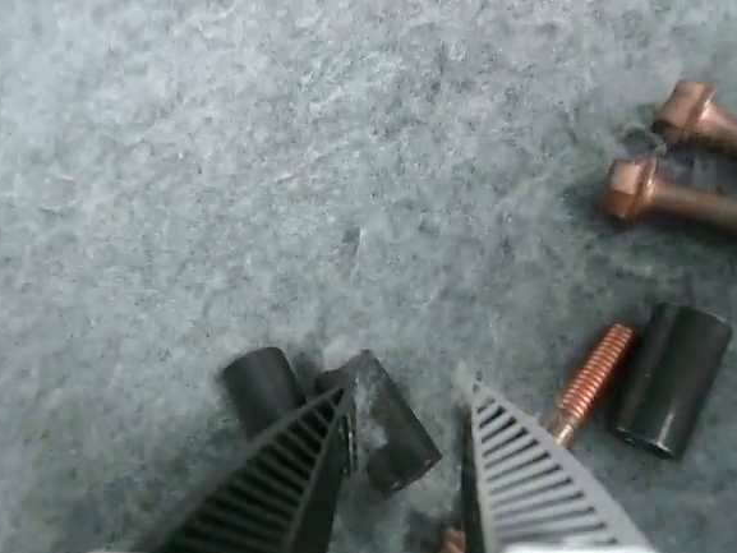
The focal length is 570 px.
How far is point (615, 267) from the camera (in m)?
0.152
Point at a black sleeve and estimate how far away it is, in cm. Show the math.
Pixel: (671, 378)
Edges: (642, 445), (697, 309)
Span in the image = √((697 - 642)² + (445 - 309)²) = 147 px
Physical span ≈ 3.4 cm
Distance from the camera = focal length · physical span / span in the image = 570 · 3.4 / 147 = 13.2 cm
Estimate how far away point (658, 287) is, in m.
0.148
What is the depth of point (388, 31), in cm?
18.4
